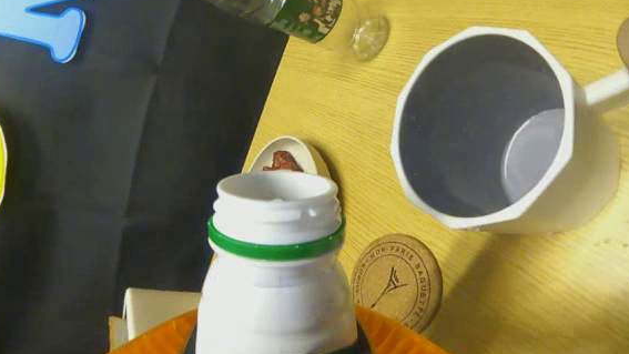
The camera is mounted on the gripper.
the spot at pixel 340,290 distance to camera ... 10.6 centimetres
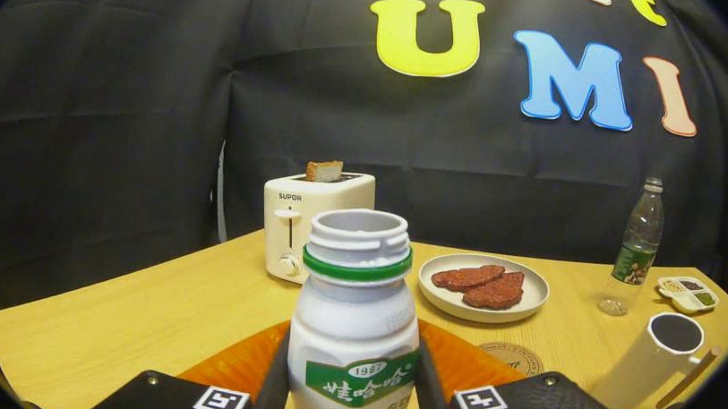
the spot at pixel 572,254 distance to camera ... 58.4 centimetres
